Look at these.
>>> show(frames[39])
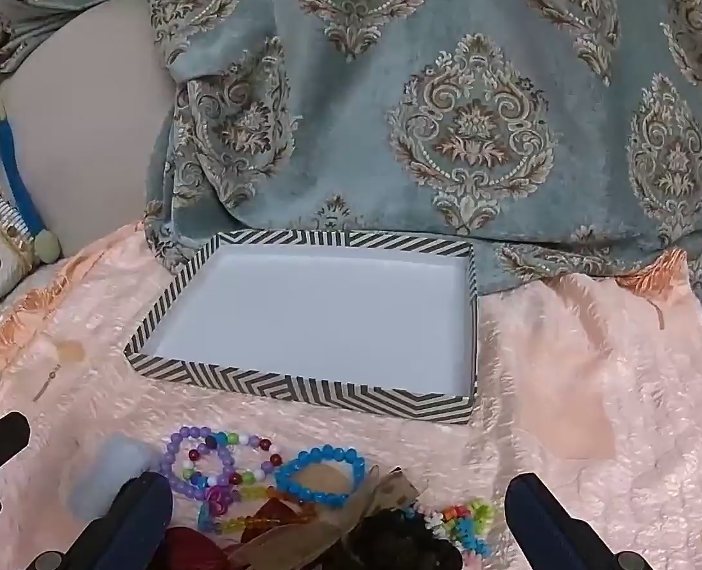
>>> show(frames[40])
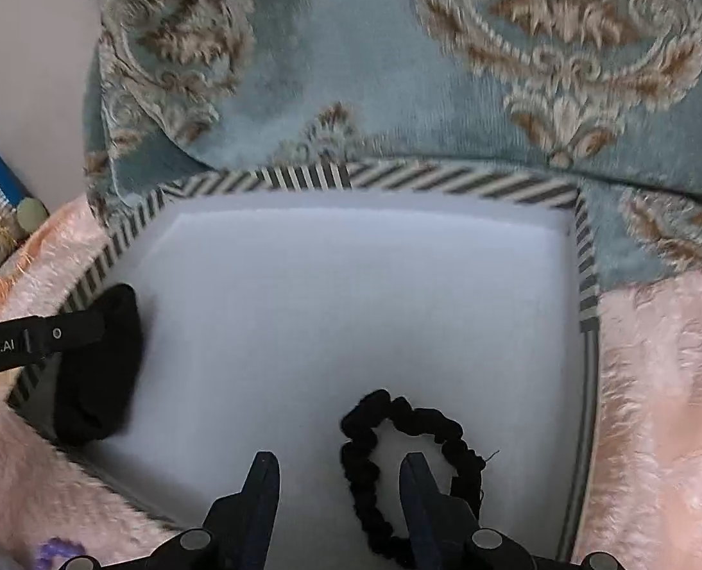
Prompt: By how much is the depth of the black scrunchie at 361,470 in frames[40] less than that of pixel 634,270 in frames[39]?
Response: 0.277 metres.

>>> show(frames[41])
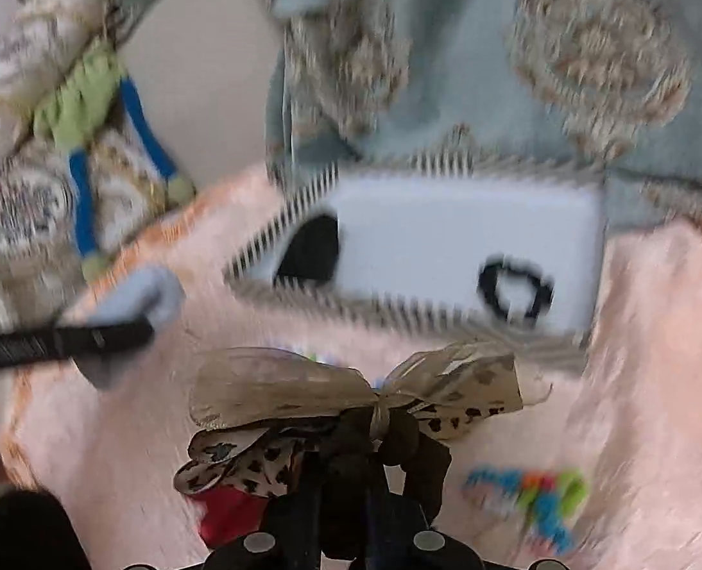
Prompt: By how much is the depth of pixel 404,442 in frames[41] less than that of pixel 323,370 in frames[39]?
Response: 0.237 metres.

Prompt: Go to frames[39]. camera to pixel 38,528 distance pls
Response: 0.205 metres.

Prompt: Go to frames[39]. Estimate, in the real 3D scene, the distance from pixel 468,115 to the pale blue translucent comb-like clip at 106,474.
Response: 0.531 metres.

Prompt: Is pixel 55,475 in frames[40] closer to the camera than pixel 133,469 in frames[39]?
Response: Yes.

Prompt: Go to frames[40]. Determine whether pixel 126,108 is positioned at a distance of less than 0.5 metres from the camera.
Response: Yes.

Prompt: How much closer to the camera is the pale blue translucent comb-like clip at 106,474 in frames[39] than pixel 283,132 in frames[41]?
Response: 0.328 metres.

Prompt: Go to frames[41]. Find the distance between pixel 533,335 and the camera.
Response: 0.214 metres.

